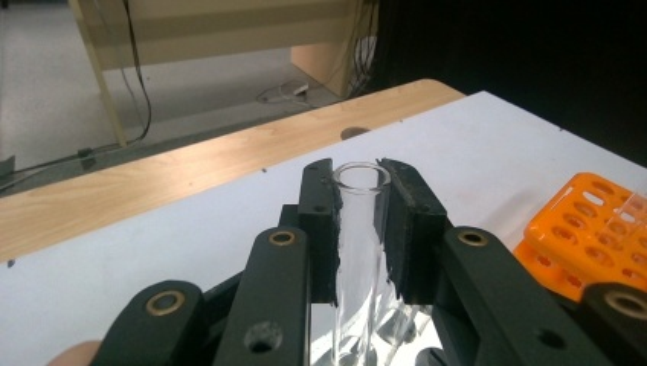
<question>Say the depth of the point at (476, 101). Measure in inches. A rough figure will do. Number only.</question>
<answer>19</answer>
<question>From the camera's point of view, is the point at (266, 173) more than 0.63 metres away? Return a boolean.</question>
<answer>false</answer>
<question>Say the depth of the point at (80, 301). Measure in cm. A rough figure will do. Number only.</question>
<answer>21</answer>
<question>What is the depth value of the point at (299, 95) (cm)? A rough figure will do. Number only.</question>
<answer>189</answer>
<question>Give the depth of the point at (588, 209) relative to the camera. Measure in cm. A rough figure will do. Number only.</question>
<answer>26</answer>
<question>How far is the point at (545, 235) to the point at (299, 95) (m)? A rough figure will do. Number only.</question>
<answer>1.77</answer>
